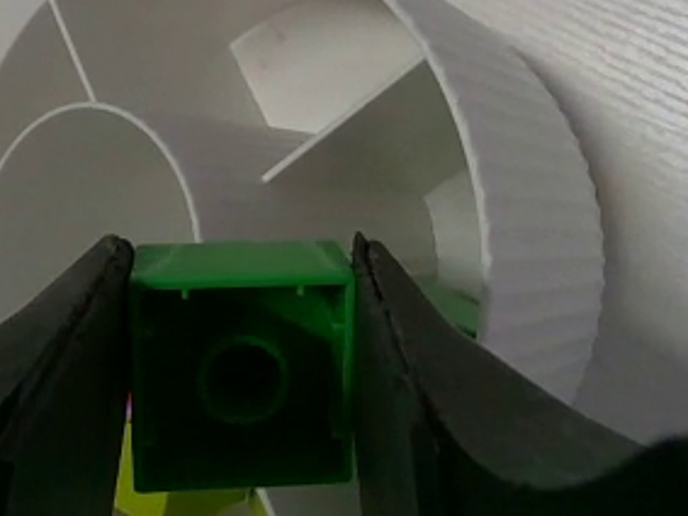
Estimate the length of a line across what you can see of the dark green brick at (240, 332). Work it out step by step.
Physical span ≈ 3.5 cm
Edges: (240, 244), (240, 490)
Span in pixels = 490 - 244 = 246 px
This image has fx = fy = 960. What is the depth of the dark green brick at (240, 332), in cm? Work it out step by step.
Distance = focal length × physical span / span in pixels = 960 × 3.5 / 246 = 13.7 cm
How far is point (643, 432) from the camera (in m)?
0.23
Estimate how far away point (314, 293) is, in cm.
13.5
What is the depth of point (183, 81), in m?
0.26
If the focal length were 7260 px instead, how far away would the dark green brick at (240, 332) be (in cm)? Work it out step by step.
Distance = focal length × physical span / span in pixels = 7260 × 3.5 / 246 = 103.3 cm
